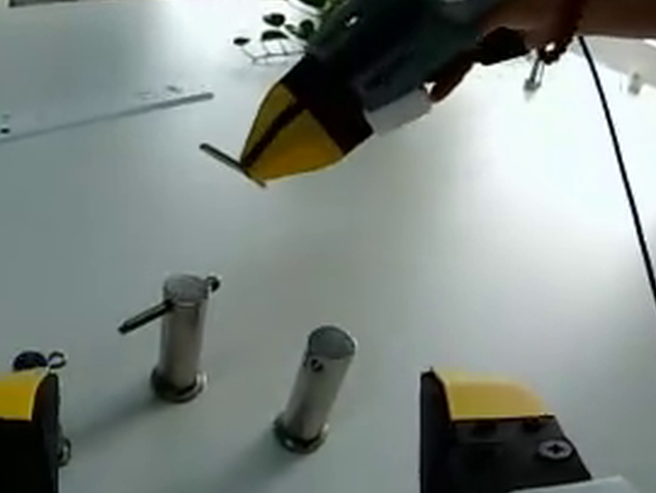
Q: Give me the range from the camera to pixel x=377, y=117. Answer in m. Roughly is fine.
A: 0.24
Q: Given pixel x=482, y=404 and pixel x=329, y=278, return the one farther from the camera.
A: pixel x=329, y=278
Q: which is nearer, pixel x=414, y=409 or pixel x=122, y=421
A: pixel x=122, y=421
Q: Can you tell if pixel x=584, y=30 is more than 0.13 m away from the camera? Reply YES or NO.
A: YES.
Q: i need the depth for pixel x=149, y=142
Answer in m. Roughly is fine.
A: 0.45
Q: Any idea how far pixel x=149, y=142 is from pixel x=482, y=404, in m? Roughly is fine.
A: 0.42
